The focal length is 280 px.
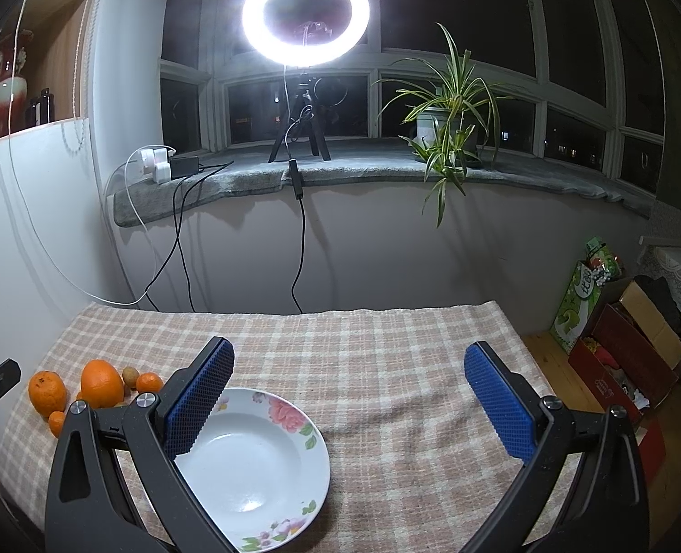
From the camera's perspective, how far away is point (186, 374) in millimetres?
81

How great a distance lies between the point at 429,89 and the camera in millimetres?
976

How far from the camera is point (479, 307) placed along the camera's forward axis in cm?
41.6

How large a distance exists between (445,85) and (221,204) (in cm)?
53.7

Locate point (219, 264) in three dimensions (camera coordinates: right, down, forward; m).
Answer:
(-0.256, -0.022, 0.552)

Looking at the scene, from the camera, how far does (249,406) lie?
25.4cm

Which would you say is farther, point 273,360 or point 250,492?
point 273,360

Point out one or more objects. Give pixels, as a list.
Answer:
- empty plate (272, 510)

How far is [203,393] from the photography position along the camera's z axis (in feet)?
0.270

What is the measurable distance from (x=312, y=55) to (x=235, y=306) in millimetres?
570

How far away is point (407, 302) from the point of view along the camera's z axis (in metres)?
0.601

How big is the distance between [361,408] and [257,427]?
111 millimetres

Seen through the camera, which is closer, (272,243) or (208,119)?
(272,243)

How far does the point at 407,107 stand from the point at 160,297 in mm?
1163

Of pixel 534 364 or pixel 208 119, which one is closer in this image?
pixel 534 364

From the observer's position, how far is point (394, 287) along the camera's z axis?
58.1cm

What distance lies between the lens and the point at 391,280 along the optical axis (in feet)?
1.877

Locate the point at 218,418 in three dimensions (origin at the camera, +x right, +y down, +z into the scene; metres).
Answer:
(-0.127, 0.149, 0.243)
